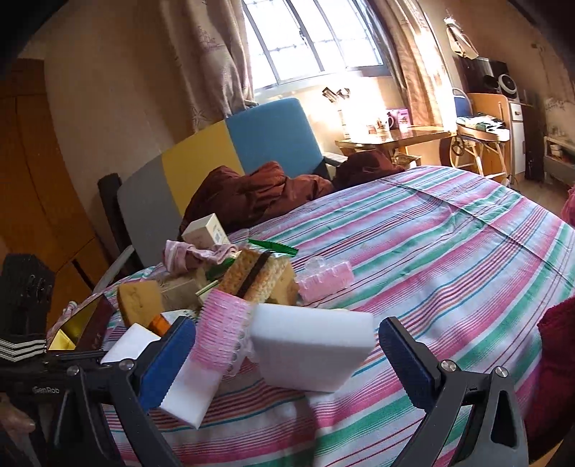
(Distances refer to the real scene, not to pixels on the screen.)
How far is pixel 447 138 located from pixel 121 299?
1313 millimetres

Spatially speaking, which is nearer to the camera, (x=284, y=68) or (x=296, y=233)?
(x=296, y=233)

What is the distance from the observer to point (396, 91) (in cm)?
104.7

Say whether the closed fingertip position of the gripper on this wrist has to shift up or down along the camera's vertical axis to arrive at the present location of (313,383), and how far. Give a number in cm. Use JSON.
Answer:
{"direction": "down", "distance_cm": 5.5}

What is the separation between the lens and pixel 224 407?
161 mm

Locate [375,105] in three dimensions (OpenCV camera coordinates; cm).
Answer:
(53.3, -88.2, 103.7)

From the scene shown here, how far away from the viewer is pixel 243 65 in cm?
81.2

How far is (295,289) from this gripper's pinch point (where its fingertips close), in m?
0.12

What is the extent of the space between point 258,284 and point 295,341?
0.10 meters

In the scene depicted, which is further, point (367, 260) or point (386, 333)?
point (367, 260)

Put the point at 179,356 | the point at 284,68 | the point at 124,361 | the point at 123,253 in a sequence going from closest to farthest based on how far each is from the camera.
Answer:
1. the point at 124,361
2. the point at 179,356
3. the point at 123,253
4. the point at 284,68

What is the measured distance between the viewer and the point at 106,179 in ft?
3.19

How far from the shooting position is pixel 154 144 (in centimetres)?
105.8

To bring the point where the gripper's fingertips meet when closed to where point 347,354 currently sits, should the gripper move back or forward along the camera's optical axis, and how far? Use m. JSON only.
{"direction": "back", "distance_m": 0.030}

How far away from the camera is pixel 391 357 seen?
90 millimetres

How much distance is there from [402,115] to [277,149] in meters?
0.79

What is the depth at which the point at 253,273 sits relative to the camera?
20.8 cm

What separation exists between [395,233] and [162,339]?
320 mm

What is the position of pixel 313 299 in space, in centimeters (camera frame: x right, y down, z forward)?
(3.1, 5.5, 25.3)

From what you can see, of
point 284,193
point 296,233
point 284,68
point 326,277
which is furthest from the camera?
point 284,68

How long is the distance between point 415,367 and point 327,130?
1328 mm

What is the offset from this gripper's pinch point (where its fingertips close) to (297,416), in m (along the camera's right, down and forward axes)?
(0.007, 0.092, 0.009)

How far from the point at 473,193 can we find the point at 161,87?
1.54m

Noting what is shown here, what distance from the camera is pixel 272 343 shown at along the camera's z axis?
10.4 cm

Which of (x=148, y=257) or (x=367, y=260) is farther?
(x=148, y=257)

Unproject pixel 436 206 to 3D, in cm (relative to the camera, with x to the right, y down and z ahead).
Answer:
(26.5, -8.2, 32.3)

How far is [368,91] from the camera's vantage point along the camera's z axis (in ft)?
3.29
